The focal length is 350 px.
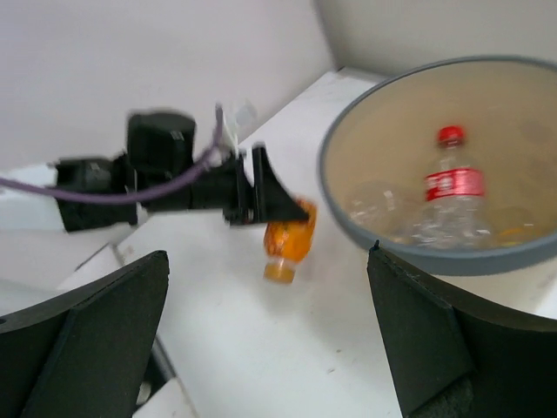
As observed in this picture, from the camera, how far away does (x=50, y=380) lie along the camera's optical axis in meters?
0.073

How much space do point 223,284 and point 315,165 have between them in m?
0.296

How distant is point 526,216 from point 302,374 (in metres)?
0.350

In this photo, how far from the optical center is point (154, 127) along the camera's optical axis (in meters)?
0.330

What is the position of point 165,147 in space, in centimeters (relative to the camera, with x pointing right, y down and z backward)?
(-11.4, -6.4, -34.2)

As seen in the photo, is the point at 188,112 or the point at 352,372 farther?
the point at 188,112

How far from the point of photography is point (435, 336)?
84mm

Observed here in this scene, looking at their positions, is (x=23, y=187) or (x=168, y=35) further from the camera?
(x=168, y=35)

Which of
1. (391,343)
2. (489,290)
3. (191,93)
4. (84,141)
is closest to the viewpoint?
(391,343)

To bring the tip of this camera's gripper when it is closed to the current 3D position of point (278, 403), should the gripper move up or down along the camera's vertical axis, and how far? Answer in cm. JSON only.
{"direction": "down", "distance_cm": 23.5}

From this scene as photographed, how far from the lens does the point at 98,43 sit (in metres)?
0.616

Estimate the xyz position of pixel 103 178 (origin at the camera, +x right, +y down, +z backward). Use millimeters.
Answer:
(-186, -35, -360)

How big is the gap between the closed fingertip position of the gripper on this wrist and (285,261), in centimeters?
29.8

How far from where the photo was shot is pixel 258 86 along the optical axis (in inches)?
32.99

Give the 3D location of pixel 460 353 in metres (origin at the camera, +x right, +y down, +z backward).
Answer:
(0.038, 0.030, -0.072)

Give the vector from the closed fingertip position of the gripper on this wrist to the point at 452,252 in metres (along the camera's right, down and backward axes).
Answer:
(0.124, 0.009, -0.085)

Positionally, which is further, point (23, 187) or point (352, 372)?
point (352, 372)

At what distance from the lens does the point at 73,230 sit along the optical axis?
0.355 meters

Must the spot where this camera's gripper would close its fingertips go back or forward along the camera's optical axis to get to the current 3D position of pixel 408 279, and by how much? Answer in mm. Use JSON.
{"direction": "back", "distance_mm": 46}

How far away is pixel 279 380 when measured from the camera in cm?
46.8

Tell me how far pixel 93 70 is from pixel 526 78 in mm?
669

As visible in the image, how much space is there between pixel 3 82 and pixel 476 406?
2.440ft

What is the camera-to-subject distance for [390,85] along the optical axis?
0.377m

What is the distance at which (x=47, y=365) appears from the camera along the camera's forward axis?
0.238ft

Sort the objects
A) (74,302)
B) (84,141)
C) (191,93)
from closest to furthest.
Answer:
(74,302), (84,141), (191,93)

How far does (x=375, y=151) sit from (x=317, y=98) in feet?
1.596

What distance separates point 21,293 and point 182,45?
0.624 metres
